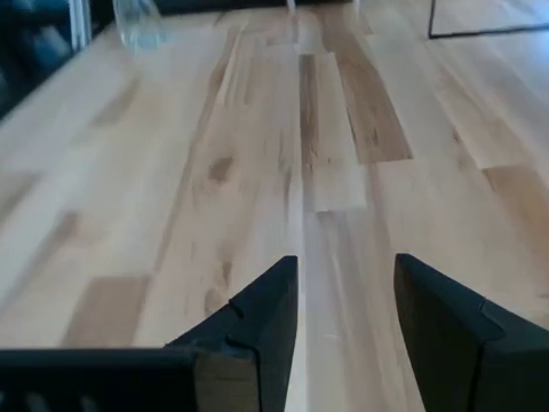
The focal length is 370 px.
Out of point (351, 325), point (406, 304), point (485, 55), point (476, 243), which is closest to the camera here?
point (406, 304)

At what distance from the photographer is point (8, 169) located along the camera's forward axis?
35.1 cm

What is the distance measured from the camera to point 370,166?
284 millimetres

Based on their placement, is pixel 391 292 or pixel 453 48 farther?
pixel 453 48

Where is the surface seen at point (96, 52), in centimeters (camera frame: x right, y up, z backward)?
(-25.5, 22.2, -56.2)

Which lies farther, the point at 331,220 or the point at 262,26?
the point at 262,26

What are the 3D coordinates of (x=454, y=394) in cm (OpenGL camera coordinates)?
(3.4, -3.6, -6.7)

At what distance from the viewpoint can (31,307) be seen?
23.3 centimetres

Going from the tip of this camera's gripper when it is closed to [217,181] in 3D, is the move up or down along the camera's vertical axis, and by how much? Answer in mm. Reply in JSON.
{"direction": "up", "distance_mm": 38}

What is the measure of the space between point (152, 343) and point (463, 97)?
332mm

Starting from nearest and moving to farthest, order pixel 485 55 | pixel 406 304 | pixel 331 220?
1. pixel 406 304
2. pixel 331 220
3. pixel 485 55

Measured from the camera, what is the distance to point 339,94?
1.233ft

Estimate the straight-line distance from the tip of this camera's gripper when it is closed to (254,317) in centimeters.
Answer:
4.6

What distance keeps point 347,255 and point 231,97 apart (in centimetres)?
24.6

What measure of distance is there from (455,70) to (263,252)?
0.305 m

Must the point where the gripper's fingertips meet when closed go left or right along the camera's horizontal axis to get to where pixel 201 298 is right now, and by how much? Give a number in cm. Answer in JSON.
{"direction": "left", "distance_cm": 6.3}

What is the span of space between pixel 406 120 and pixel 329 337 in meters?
0.217

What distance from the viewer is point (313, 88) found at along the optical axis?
391 millimetres

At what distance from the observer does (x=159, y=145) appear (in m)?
0.347

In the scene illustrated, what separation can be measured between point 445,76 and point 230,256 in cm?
30.1

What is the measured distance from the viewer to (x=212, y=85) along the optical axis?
16.91 inches

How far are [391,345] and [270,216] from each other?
0.386 ft

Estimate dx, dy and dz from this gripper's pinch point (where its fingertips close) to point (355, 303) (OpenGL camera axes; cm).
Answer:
(2.3, -3.4, -9.2)

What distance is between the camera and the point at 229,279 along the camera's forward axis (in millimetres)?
225

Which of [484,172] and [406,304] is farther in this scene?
[484,172]

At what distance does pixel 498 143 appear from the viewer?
0.282 metres

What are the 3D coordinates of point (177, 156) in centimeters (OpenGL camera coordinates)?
(-8.2, 4.3, -33.1)
